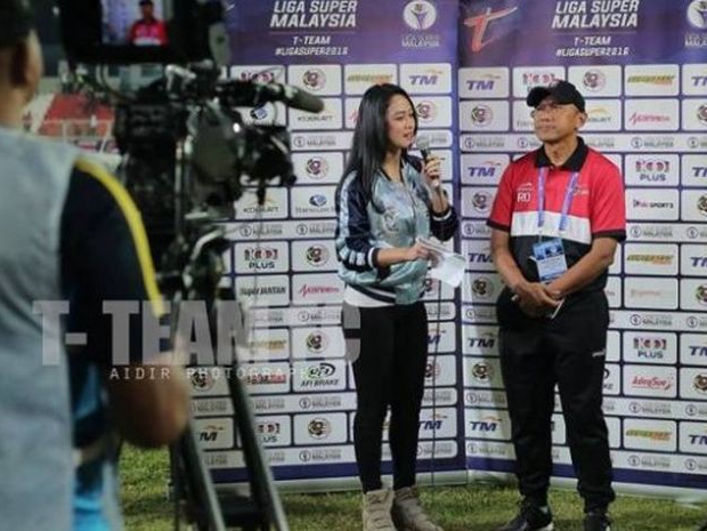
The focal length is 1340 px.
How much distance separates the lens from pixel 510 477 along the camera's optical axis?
566 cm

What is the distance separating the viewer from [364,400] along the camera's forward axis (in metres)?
4.87

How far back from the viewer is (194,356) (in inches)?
110

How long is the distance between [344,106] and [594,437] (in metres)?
1.61

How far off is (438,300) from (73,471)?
12.7 ft

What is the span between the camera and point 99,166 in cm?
161

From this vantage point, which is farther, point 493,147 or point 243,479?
point 493,147

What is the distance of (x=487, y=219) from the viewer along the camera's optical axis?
17.0 feet

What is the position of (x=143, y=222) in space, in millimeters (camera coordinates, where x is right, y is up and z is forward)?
(-331, 68, 2107)

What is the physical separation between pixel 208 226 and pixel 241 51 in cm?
311

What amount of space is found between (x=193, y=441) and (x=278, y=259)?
3.09 m

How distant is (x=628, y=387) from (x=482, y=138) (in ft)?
3.79

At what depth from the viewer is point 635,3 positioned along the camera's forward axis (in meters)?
5.15

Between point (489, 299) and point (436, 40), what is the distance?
1.06 m

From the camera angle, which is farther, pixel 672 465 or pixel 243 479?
pixel 672 465

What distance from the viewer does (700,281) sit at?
517 centimetres

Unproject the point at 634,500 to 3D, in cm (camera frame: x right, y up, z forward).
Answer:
(115, -96, 546)

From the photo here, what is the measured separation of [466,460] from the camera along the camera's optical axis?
5662 mm

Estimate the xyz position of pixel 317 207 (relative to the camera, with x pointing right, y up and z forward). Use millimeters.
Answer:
(-143, 231, 5317)

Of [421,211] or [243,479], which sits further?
[421,211]

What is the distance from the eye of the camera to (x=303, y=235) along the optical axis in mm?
5325
